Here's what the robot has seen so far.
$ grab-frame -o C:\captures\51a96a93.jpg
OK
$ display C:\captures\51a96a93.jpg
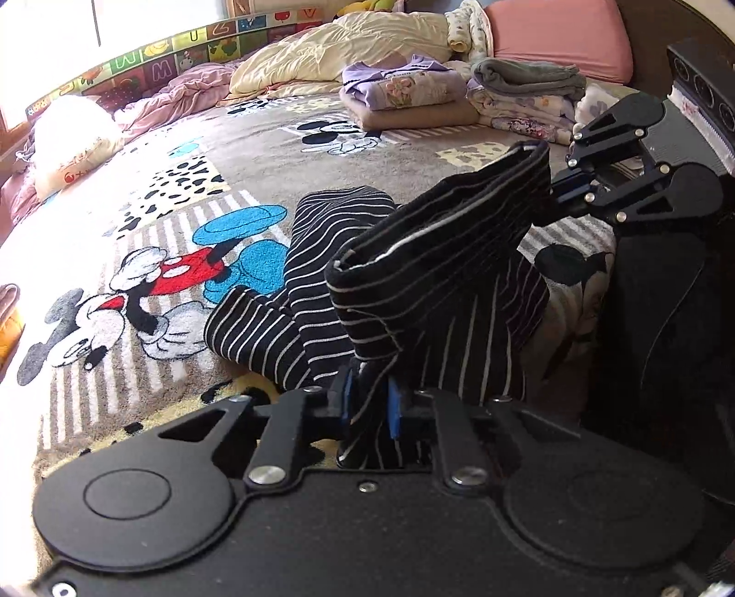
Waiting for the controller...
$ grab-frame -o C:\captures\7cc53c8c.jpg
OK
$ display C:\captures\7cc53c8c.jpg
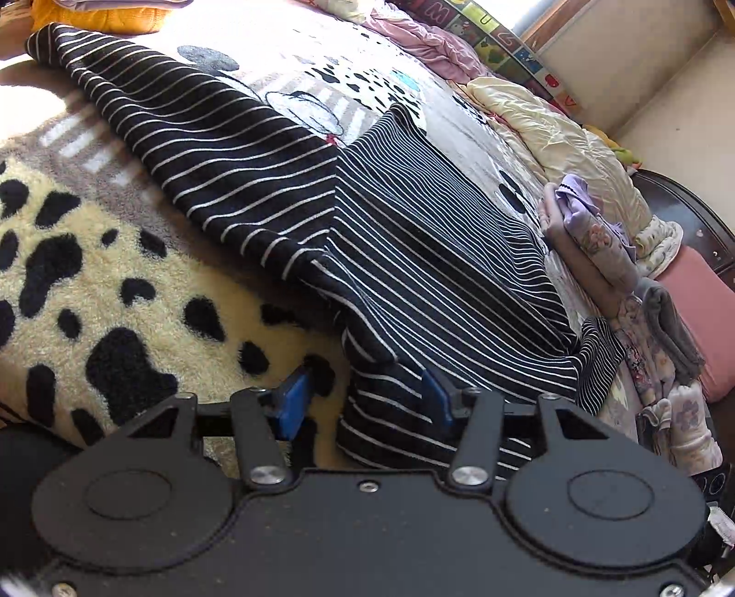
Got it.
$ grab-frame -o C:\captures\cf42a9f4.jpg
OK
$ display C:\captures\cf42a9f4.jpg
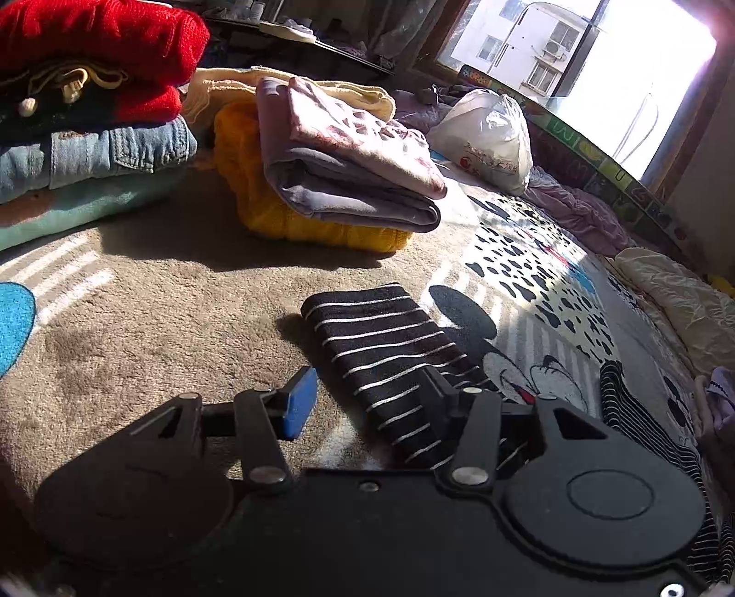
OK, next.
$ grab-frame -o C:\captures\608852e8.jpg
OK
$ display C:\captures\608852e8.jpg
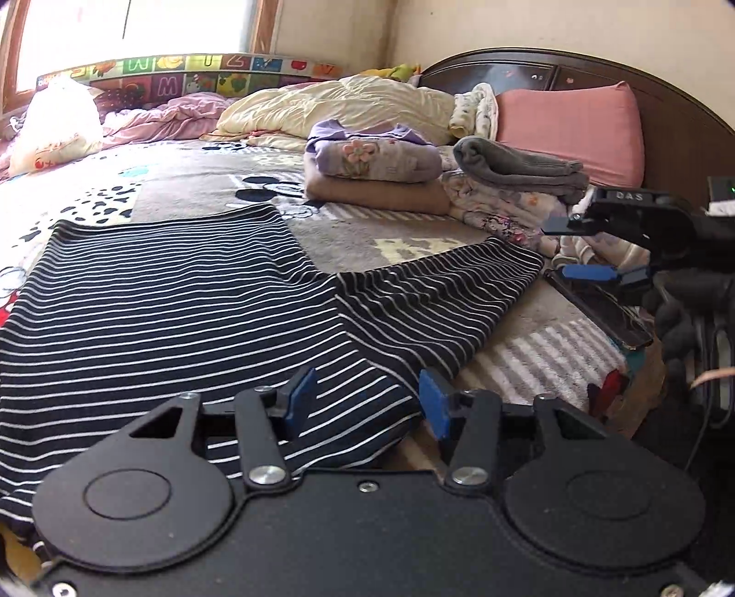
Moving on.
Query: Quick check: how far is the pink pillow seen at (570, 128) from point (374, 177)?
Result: About 703 mm
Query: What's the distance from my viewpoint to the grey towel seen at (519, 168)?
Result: About 477 mm
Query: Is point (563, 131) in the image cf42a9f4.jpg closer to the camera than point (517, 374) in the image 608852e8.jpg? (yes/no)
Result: No
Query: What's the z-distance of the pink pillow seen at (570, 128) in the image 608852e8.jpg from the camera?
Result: About 781 mm
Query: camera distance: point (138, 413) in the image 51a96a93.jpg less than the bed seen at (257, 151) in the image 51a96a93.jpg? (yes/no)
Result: Yes
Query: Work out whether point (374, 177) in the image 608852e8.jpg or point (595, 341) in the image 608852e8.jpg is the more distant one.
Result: Point (374, 177) in the image 608852e8.jpg
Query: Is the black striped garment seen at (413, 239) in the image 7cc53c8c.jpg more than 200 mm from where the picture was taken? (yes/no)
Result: Yes
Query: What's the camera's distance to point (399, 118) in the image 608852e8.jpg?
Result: About 925 mm
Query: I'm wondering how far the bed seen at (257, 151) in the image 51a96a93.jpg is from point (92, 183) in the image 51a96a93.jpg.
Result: About 555 mm
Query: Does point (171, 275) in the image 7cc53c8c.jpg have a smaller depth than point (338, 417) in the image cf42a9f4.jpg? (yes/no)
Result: Yes
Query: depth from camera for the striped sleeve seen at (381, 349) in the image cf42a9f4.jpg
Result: About 211 mm
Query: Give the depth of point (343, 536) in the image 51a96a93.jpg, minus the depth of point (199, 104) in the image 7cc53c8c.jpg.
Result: -135 mm
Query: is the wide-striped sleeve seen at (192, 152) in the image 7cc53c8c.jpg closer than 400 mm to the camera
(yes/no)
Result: Yes
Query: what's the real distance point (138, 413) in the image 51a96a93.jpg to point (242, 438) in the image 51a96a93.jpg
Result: About 201 mm
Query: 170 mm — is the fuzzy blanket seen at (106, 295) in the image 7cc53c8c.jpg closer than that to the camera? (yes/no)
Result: Yes
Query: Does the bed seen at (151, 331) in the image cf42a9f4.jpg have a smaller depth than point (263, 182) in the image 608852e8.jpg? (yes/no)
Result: Yes
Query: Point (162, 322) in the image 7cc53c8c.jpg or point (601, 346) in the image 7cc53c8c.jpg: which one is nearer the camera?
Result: Point (162, 322) in the image 7cc53c8c.jpg
